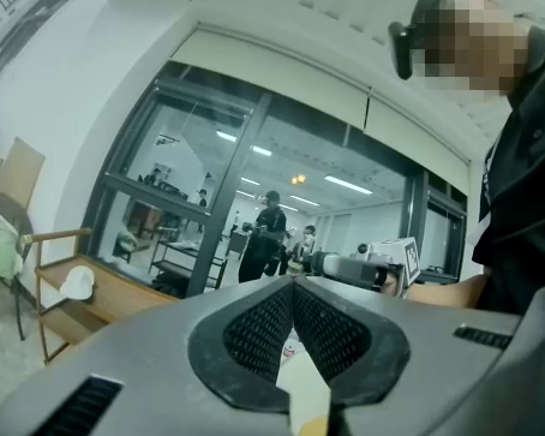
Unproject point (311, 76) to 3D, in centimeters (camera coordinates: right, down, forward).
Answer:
(31.2, -117.8, 121.4)

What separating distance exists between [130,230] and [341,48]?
2.504 m

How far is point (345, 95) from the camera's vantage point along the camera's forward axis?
4.104ft

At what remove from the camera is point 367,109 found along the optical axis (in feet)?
4.221

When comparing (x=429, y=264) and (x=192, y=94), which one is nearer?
(x=192, y=94)

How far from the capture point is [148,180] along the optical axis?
1.191m

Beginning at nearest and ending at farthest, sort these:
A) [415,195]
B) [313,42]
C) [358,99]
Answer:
[313,42]
[358,99]
[415,195]

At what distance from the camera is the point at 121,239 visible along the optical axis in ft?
5.135

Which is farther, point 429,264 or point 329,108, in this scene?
point 429,264

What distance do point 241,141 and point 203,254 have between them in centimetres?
77.7

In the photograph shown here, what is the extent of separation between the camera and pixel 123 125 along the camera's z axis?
100.9 cm

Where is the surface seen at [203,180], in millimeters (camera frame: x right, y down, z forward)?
(-502, -260, 1260)

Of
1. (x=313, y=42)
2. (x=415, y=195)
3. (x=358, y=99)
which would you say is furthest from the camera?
(x=415, y=195)

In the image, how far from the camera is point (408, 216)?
1524mm

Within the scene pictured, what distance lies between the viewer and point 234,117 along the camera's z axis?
1.201 m

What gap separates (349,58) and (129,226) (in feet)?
8.233

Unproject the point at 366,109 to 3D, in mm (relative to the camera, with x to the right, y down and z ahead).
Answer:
(824, -935, 1288)

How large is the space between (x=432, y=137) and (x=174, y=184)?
2.535m

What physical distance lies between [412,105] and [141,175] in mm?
2448

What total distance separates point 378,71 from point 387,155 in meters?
0.828

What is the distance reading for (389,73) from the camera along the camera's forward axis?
1.073m

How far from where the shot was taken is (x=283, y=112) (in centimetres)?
146.4

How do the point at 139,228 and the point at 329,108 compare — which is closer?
the point at 329,108
